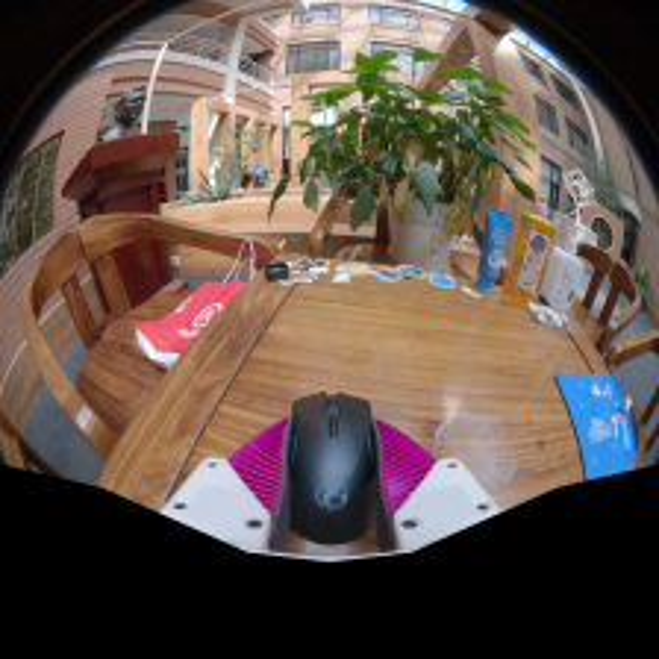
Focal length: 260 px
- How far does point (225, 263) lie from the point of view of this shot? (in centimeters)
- 170.4 centimeters
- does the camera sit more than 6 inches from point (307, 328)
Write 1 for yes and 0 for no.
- 1
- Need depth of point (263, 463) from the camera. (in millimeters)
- 94 millimeters
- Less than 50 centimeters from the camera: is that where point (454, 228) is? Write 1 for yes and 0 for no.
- 0
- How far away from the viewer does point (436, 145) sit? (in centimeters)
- 64.0 centimeters
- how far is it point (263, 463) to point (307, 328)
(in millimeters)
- 230 millimeters
